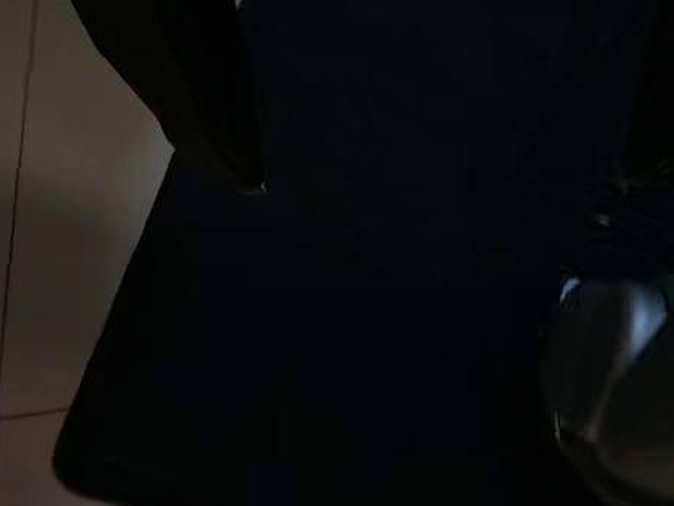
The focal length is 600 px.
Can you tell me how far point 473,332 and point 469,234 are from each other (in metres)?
0.114

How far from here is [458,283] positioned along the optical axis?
656 millimetres

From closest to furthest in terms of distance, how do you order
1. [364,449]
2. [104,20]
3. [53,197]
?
[104,20], [364,449], [53,197]

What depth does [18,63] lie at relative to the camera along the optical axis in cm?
86.1

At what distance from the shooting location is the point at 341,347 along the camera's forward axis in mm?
648

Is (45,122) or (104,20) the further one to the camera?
(45,122)

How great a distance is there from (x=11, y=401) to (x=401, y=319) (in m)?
0.433

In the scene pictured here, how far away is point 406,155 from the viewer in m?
0.721

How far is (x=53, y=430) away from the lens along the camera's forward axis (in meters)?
0.661

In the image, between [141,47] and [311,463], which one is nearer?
[141,47]

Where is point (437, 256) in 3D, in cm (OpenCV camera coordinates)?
(11.5, 0.3, 67.1)

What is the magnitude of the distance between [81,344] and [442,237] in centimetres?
42.0

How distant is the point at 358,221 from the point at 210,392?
0.815 ft

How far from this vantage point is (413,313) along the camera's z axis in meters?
0.651

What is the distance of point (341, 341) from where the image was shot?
0.651 m

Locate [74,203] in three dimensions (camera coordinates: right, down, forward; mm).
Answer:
(-321, -62, 767)

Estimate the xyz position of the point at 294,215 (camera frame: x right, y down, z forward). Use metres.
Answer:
(-0.047, -0.045, 0.711)

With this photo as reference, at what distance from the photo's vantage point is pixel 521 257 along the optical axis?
2.154 ft

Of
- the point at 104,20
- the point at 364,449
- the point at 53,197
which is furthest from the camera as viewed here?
the point at 53,197

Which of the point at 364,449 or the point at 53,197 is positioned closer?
the point at 364,449

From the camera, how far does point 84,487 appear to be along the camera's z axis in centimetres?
63.6

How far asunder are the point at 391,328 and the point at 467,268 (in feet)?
0.359

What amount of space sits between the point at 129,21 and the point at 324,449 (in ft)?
1.924
